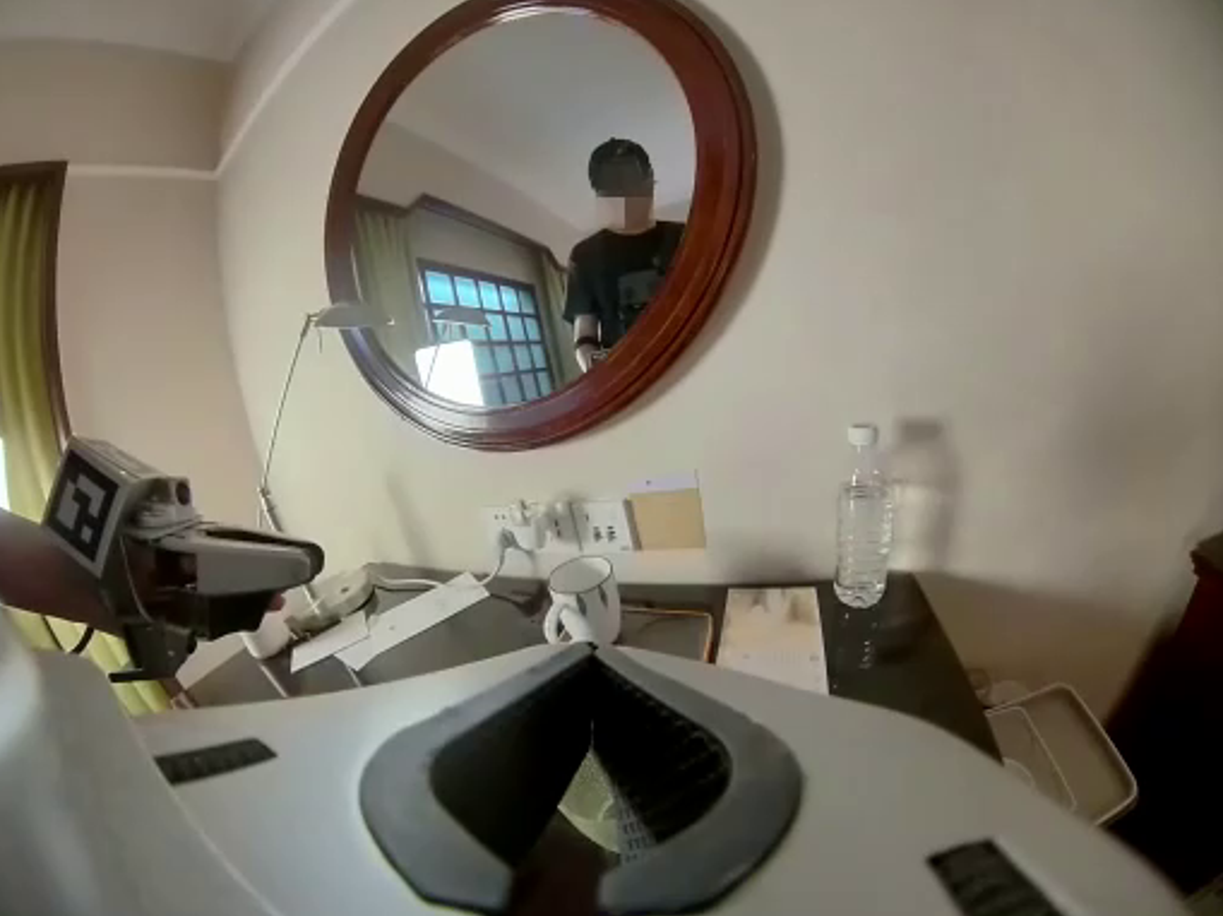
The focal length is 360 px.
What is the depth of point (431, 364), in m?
0.589
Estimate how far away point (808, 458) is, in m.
0.418
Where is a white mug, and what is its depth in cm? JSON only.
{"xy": [585, 597], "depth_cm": 37.3}
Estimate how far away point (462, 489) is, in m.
0.650
